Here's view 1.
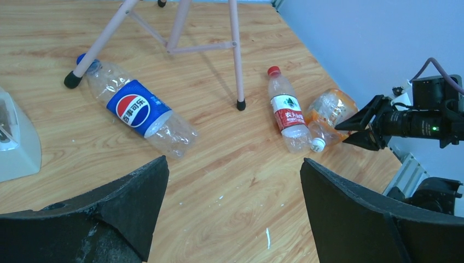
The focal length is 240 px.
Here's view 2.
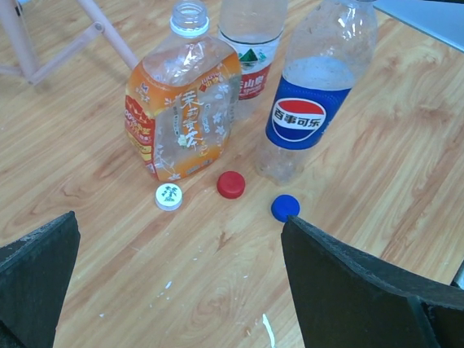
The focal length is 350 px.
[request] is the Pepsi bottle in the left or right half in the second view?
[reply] right
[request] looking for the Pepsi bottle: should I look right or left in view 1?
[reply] left
